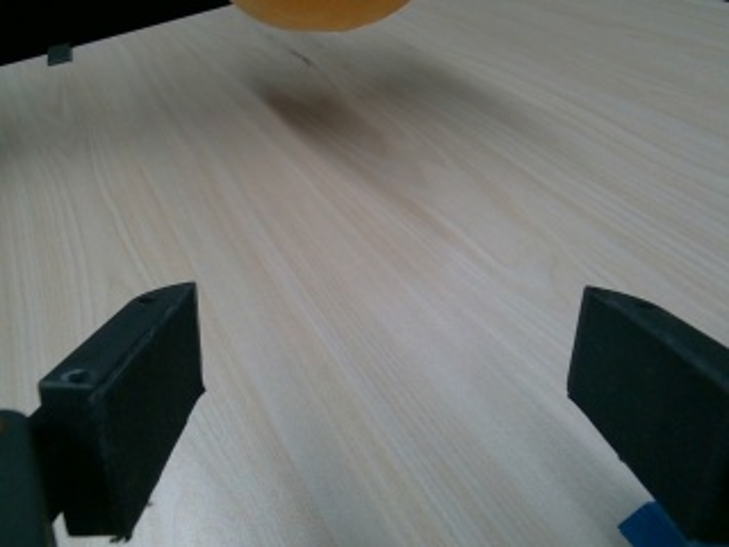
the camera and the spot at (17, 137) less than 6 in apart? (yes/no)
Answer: no
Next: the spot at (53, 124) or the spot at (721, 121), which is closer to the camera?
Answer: the spot at (721, 121)
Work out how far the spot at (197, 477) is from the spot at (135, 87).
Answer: about 13.5 in
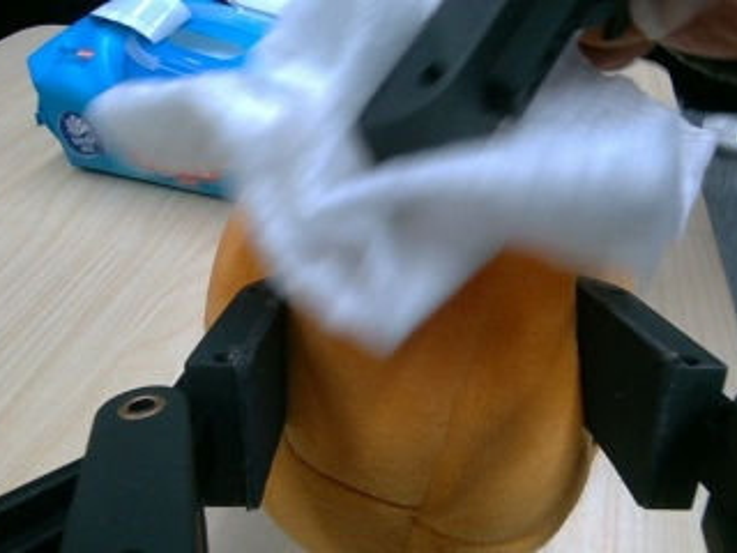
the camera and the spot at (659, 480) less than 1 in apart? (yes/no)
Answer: no
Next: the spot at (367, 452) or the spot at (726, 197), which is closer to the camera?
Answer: the spot at (367, 452)
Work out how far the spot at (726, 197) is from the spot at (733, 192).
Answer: about 1.3 in
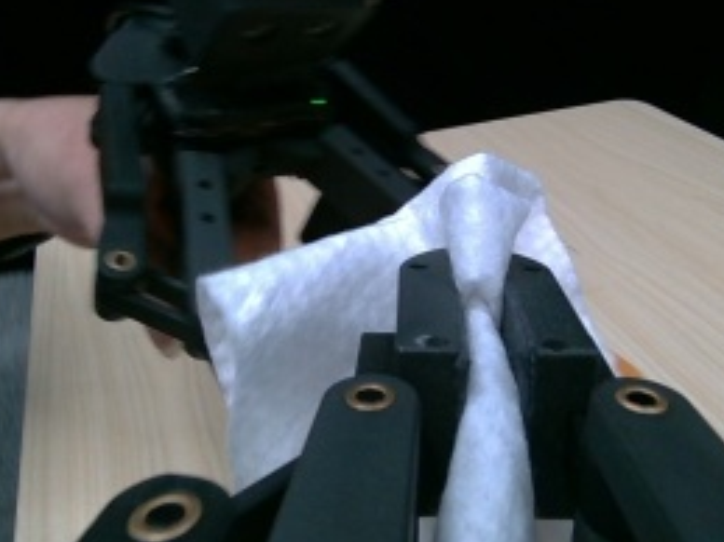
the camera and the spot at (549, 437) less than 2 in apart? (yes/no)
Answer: no
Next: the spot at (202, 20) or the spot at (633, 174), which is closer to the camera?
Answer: the spot at (202, 20)
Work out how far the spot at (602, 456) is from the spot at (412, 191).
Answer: about 5.2 in
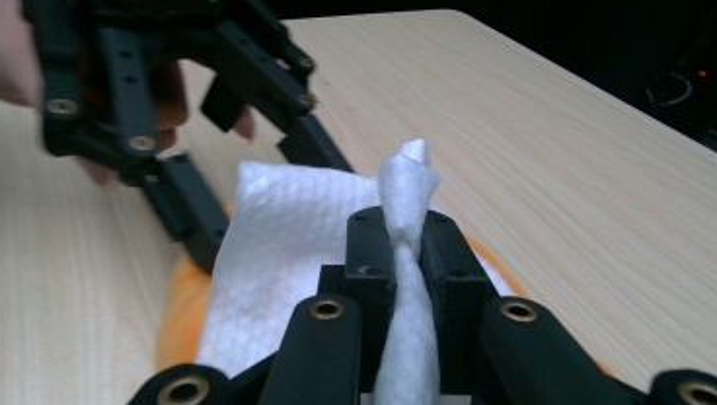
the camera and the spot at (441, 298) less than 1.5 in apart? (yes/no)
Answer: no
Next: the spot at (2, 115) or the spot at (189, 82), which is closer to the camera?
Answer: the spot at (2, 115)
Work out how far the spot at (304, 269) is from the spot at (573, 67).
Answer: about 67.2 in
